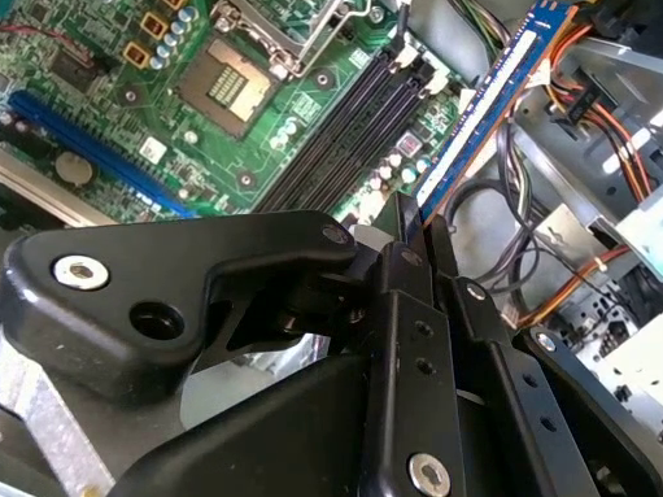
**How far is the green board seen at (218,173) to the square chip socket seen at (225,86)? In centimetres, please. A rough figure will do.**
About 5 cm.

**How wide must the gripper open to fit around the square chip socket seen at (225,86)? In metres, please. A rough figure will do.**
0.04 m wide.

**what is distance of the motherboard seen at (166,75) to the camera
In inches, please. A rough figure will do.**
Roughly 11 in from the viewpoint.

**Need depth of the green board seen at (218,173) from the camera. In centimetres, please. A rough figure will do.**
30 cm or so.

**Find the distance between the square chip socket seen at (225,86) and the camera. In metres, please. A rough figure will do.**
Its depth is about 0.28 m.

